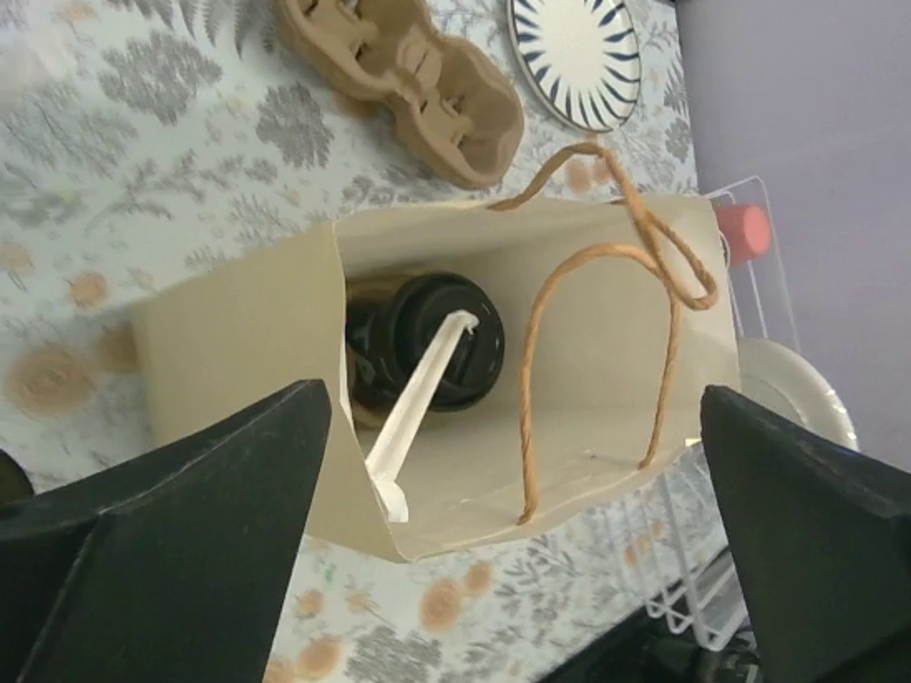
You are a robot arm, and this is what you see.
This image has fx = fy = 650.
Q1. By how much, and which way, is the takeout coffee at column 399, row 330 off to the side of the gripper?
[A] left 7.3 centimeters
[B] right 7.3 centimeters
A1. A

Q2. What is the remaining forward travel for the fingers to reach the paper bag at column 233, row 330?
[A] 8.2 centimeters
[B] 4.1 centimeters
A2. A

Q3. How far from the camera would you say the takeout coffee at column 399, row 330 is?
[A] 40.0 centimeters
[B] 63.9 centimeters
A3. A

Q4. How far left or right of the fingertips is the paper bag at column 233, row 330?
[A] right 11.4 centimeters
[B] left 11.4 centimeters
A4. B

